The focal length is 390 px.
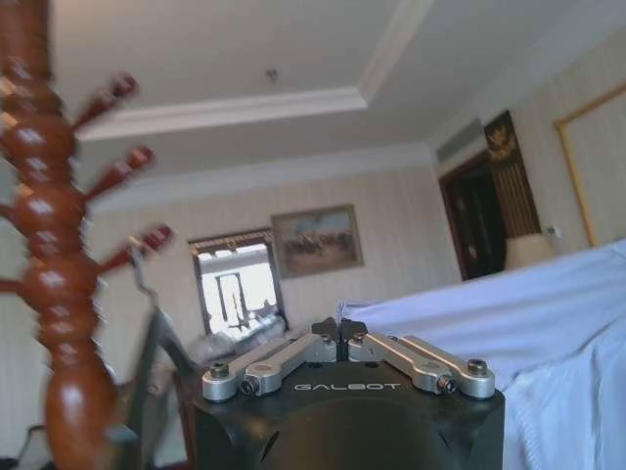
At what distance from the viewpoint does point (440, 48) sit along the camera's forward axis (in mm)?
2308

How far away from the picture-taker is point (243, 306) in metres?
3.455

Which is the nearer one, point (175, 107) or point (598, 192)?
point (598, 192)

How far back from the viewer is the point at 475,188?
388.4 centimetres

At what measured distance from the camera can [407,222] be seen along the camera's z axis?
3902 mm

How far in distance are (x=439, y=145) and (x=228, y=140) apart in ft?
6.919

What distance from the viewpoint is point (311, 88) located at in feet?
8.989

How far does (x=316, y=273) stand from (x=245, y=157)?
4.099 ft

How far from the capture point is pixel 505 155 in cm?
295.5

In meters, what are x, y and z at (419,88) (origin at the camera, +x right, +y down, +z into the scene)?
(0.759, -1.099, 2.787)

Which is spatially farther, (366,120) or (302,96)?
(366,120)

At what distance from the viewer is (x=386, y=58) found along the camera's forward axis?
2.385m

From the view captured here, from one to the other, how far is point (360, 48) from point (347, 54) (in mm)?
85

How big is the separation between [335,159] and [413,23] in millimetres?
1882

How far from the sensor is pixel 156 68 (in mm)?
2152

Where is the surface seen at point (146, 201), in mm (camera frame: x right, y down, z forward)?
(-1527, -352, 3485)

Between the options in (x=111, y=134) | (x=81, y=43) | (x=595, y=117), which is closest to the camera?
(x=81, y=43)

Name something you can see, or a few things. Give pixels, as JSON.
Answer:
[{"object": "black clothes hanger", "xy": [155, 353]}, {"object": "reddish-brown wooden coat stand", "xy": [54, 255]}]
